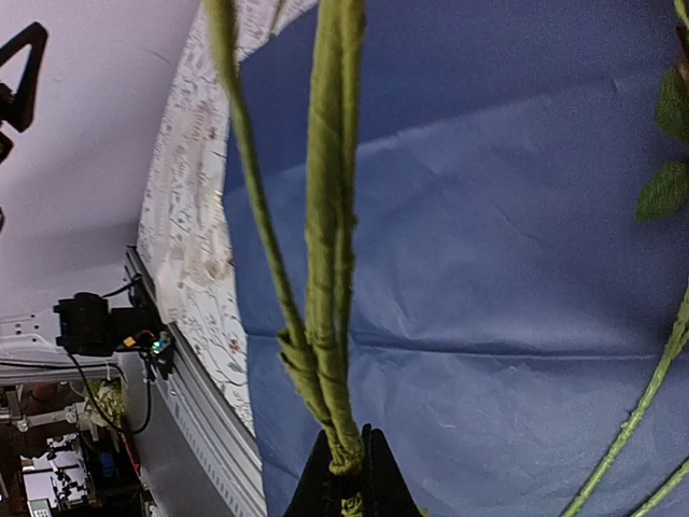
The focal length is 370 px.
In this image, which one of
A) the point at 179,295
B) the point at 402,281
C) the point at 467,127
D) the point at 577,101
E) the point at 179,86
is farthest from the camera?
the point at 179,86

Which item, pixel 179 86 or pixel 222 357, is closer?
pixel 222 357

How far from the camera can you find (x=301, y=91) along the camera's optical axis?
24.4 cm

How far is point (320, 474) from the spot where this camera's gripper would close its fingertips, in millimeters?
25

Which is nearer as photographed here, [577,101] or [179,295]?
[577,101]

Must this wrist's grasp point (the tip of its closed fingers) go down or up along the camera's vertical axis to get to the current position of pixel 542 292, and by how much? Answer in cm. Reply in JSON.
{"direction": "up", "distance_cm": 3.6}

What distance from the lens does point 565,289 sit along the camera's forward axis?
0.14 metres

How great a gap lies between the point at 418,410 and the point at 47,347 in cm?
47.9

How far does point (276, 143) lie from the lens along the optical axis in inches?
10.09

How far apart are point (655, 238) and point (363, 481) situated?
0.478ft

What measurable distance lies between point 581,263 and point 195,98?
482 millimetres

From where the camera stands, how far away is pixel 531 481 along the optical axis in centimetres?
14.7

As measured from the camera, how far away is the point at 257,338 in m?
0.30

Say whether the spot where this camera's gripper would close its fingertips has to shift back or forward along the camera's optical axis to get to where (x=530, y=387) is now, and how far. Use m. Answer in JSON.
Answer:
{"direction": "forward", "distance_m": 0.060}

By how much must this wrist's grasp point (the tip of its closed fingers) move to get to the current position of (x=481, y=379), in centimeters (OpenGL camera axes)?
(6.7, -1.0, -7.8)

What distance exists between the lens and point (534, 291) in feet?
0.51

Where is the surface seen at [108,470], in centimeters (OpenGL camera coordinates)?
(-207.1, -185.2, -235.0)

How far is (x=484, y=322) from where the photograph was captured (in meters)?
0.17

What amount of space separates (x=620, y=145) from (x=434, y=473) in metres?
0.20

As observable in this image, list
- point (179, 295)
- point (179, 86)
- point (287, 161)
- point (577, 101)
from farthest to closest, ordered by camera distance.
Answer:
1. point (179, 86)
2. point (179, 295)
3. point (287, 161)
4. point (577, 101)

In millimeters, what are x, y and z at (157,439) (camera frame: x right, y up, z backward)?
(-334, -324, -536)

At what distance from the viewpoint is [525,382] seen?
0.15 meters

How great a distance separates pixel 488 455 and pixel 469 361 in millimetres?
53

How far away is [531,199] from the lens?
0.514 feet

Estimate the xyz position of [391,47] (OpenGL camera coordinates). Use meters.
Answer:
(0.028, 0.132, -0.206)

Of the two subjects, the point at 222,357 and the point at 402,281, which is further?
the point at 222,357

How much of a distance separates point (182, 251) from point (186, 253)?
0.045ft
